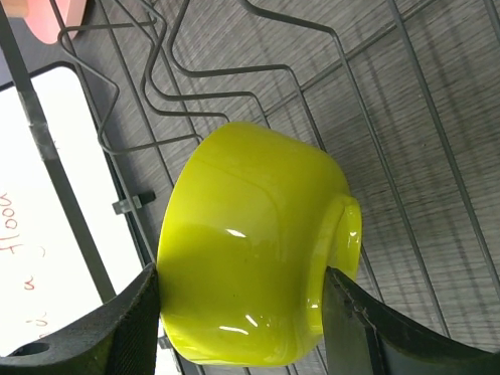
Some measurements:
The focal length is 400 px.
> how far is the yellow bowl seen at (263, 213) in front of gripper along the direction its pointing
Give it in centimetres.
0.5 centimetres in the pointing direction.
